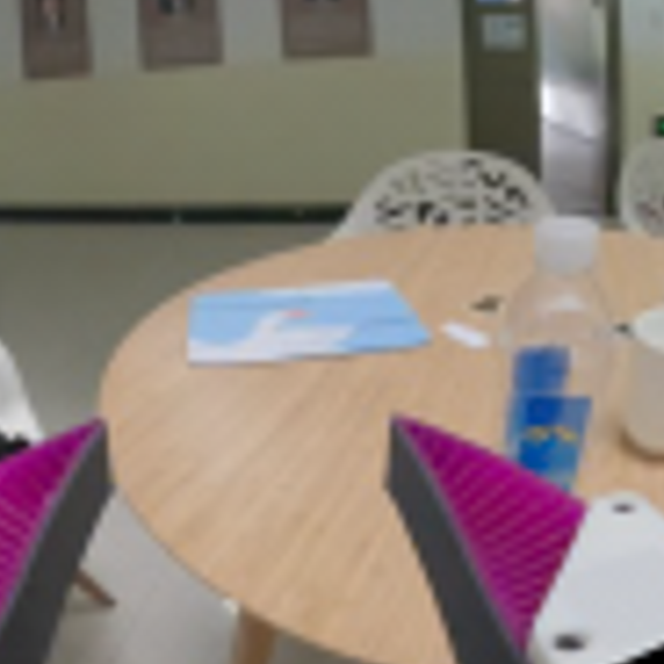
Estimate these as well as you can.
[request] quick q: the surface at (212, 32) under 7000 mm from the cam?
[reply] Yes.
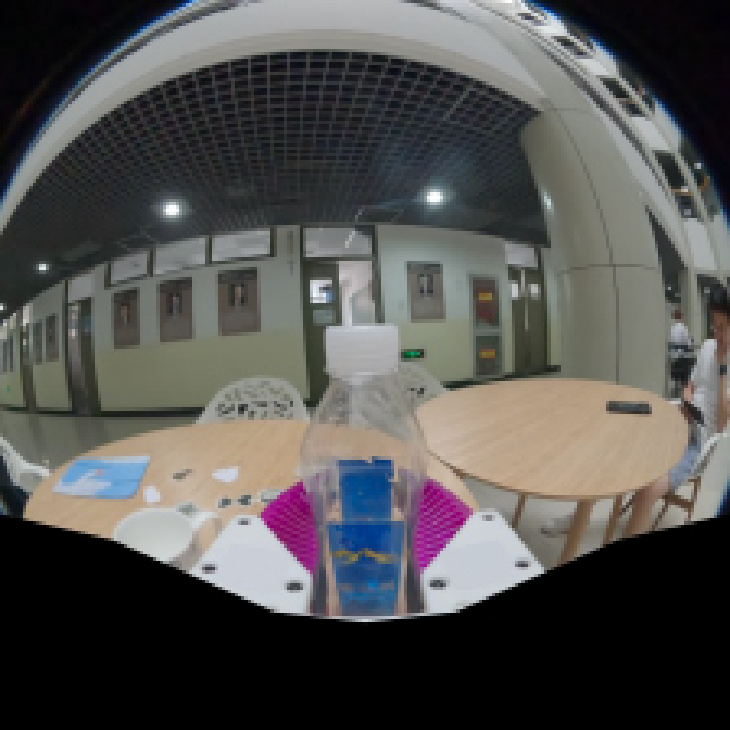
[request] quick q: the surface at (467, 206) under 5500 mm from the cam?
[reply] Yes.
